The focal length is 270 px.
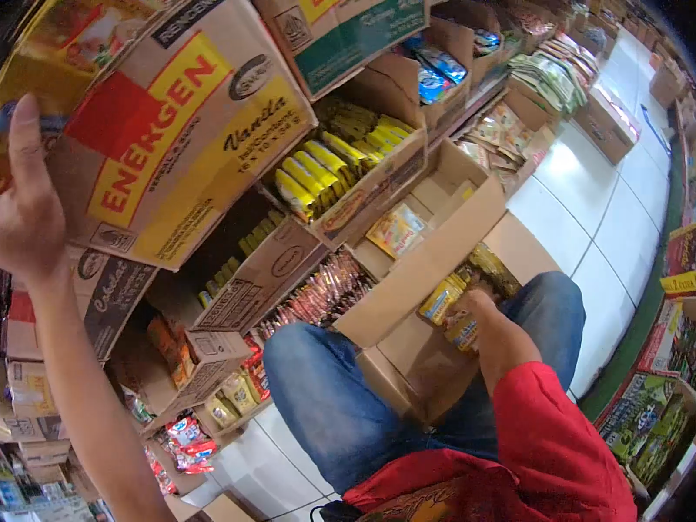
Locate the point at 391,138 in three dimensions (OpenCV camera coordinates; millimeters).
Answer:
(91, -250, 503)

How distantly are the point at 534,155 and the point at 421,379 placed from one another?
0.699 meters

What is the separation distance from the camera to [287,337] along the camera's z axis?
48.4cm

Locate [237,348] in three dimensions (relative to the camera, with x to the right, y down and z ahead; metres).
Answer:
(-0.243, 0.193, 0.534)

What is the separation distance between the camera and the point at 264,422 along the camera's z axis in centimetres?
72.0

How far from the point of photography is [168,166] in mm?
154

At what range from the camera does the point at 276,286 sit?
0.581m

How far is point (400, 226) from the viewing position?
2.338 ft

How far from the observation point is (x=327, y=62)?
0.217 meters

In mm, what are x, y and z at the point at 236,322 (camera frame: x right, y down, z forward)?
(-249, 137, 557)

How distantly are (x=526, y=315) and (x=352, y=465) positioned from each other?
1.277 feet

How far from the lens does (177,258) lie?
0.236 metres

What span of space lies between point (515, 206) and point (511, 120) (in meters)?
0.311

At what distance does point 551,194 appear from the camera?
68.5cm

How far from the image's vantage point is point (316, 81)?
0.742 feet

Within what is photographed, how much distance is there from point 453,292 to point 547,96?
0.666 meters
